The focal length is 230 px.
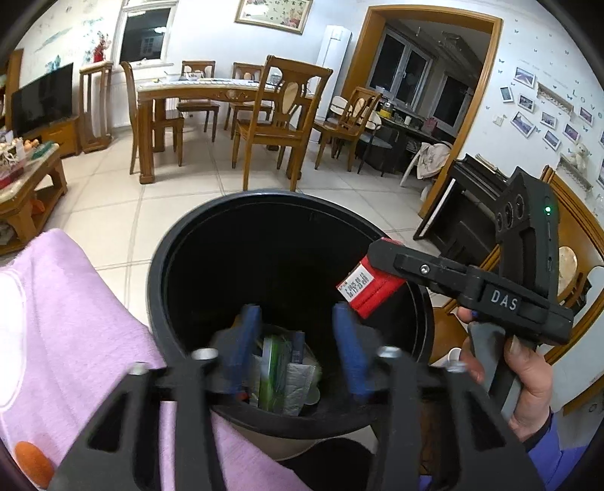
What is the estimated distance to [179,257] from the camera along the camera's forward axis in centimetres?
19.0

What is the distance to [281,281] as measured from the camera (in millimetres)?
339

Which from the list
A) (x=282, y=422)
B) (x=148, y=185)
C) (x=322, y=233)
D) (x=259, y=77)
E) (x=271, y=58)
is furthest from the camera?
(x=259, y=77)

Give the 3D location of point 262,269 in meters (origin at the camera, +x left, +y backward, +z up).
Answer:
(0.049, -0.319, -0.023)

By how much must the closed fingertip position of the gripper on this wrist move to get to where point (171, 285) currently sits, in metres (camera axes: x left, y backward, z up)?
(0.103, -0.041, 0.008)

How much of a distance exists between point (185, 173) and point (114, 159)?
0.97 metres

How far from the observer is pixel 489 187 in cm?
107.4

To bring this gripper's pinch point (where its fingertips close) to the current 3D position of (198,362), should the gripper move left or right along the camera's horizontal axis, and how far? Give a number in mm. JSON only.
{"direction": "left", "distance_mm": 35}

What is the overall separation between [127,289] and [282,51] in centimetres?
332.3

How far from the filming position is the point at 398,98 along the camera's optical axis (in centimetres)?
343.6

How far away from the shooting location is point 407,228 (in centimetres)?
194.8

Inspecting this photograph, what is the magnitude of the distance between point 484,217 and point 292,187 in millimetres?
1544

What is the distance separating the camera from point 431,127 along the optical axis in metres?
3.25

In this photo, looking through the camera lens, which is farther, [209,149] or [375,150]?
[375,150]

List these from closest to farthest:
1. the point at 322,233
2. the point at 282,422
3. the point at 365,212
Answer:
the point at 282,422
the point at 322,233
the point at 365,212

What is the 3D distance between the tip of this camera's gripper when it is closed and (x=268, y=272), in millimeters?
198

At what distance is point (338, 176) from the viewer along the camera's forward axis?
2.37 m

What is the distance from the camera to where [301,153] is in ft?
5.65

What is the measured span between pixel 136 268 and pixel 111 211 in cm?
60.8

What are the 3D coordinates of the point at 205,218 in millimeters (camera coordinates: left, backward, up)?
(94, -226, 35)

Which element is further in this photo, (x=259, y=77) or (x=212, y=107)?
(x=259, y=77)

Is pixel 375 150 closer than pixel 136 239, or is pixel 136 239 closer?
pixel 136 239

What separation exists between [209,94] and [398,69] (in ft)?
12.29

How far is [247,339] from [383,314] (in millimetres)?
196

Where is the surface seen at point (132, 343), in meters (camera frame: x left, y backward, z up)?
(0.112, -0.120, -0.061)

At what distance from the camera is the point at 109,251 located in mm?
973

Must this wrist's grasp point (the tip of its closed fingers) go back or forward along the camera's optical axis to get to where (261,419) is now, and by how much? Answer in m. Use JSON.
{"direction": "back", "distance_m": 0.032}
